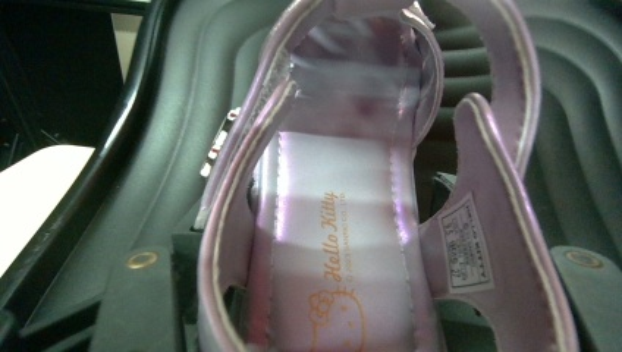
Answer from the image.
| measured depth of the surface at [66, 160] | 37.4 centimeters |
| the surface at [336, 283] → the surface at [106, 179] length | 9.7 centimeters |
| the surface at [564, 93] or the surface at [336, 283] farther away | the surface at [564, 93] |
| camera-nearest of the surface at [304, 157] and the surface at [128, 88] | the surface at [304, 157] |
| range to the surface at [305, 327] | 7.5 centimeters |
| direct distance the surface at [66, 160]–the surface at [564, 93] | 47.0 centimeters |
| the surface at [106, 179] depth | 12.1 centimeters |
